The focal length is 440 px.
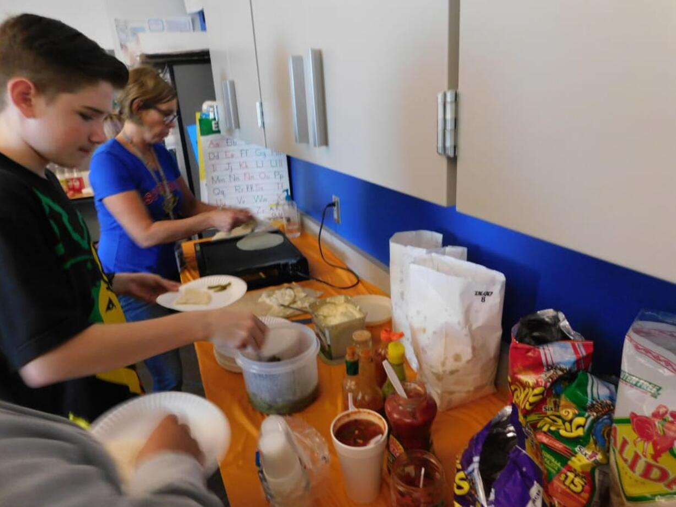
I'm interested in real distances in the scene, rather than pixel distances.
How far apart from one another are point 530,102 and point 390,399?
501 mm

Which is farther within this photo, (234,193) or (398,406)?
(234,193)

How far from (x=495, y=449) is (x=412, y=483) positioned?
137mm

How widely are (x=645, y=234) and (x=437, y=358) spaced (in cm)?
52

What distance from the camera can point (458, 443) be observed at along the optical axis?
0.82 m

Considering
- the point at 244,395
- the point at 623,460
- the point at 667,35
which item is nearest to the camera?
the point at 667,35

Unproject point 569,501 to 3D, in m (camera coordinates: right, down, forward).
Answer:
(0.29, 0.31, 0.55)

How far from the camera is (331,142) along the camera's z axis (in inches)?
36.5

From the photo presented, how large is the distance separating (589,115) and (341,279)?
3.98 ft

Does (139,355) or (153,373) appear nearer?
(139,355)

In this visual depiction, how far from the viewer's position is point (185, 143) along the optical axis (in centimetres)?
250

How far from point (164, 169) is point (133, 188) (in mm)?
276

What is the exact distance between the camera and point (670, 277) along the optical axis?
0.38 metres

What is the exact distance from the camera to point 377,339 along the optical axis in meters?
1.17

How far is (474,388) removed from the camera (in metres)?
0.89

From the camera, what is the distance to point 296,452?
723 millimetres

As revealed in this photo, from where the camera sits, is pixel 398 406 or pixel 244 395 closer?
pixel 398 406

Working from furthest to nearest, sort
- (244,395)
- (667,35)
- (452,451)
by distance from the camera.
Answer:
1. (244,395)
2. (452,451)
3. (667,35)

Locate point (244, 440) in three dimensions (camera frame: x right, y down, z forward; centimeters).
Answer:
(-19, 37, 87)

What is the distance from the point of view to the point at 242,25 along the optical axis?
51.5 inches

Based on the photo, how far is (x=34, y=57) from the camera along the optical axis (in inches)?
30.5

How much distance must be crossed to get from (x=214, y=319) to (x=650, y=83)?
2.55 feet

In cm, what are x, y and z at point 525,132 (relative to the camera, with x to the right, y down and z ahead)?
(20, -13, 48)
